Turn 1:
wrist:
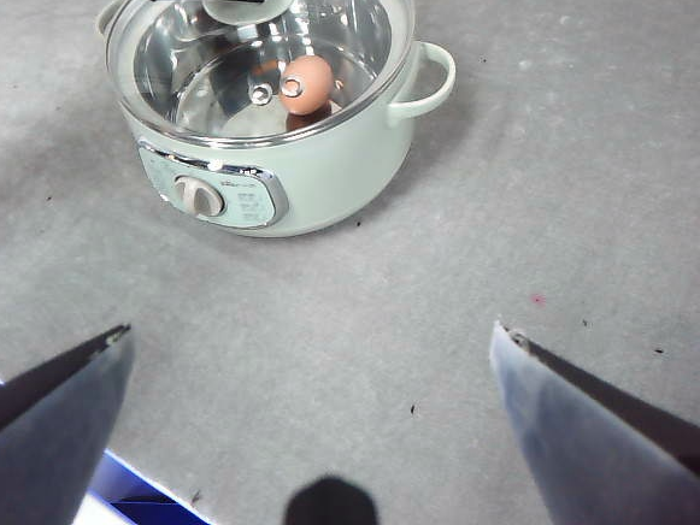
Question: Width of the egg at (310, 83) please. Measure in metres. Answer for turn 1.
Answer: 0.048 meters.

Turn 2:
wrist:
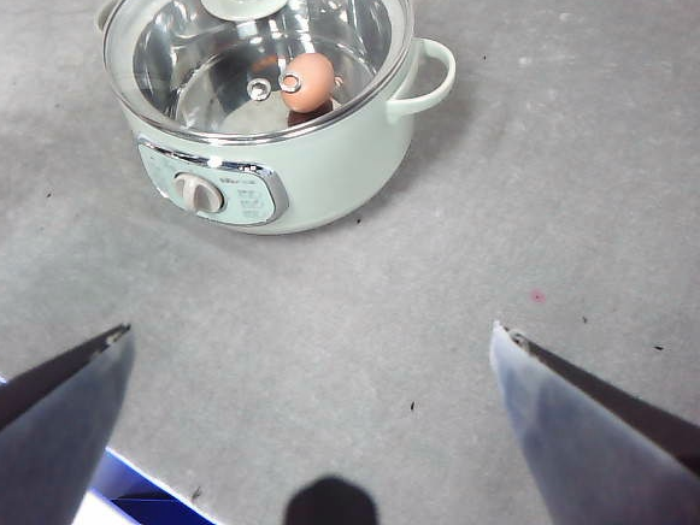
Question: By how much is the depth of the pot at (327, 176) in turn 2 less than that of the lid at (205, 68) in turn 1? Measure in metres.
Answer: 0.089 meters.

